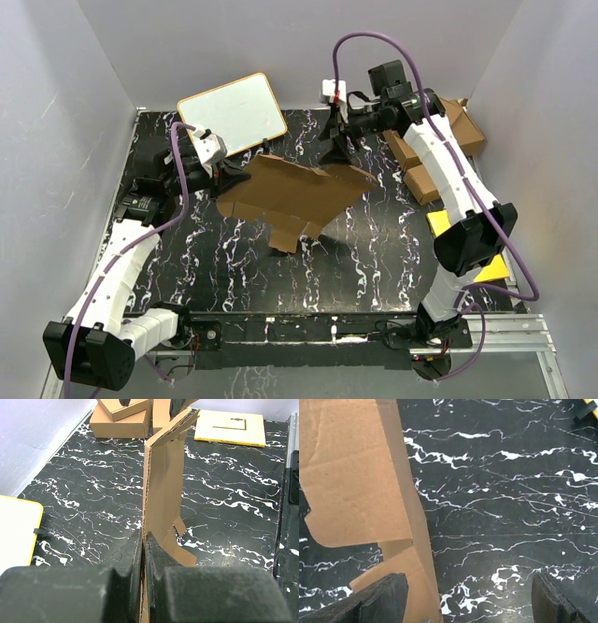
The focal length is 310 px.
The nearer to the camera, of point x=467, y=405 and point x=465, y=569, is point x=465, y=569.
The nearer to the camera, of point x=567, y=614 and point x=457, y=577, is point x=567, y=614.
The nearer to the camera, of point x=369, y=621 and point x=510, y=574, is point x=369, y=621.
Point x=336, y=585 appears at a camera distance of 44.6 cm.
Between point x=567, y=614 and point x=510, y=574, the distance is 34.8 cm.
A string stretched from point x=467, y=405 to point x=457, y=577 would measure 27.6 cm.
